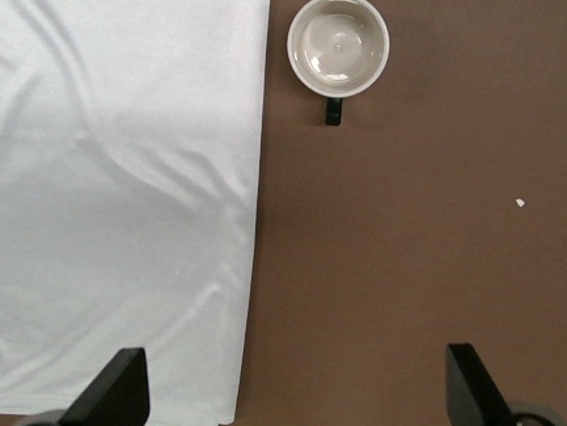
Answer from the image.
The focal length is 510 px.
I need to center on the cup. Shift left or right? right
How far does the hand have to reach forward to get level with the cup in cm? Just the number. 40.5
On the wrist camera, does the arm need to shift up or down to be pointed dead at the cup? up
